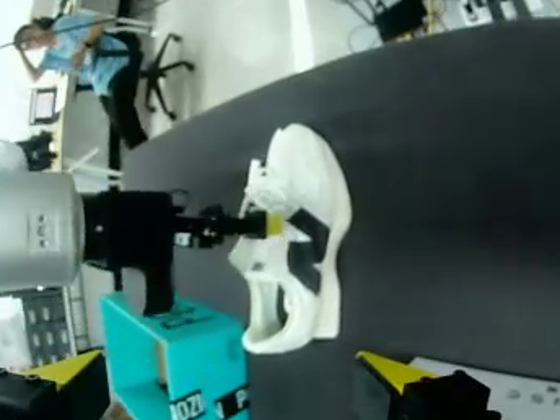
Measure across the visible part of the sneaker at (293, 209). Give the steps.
Real size ≈ 28.3 cm
Endpoints: (278, 351), (302, 126)
Size in pixels = √((302 − 278)² + (351 − 126)²) = 226 px
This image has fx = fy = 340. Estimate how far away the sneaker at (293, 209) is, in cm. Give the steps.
Depth = focal length × real size ÷ size in pixels = 340 × 28.3 ÷ 226 = 42.6 cm
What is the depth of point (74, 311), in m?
3.055
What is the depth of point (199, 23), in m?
2.066
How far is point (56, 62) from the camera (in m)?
1.845
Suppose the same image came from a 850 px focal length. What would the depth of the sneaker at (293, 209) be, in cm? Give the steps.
Depth = focal length × real size ÷ size in pixels = 850 × 28.3 ÷ 226 = 106.4 cm
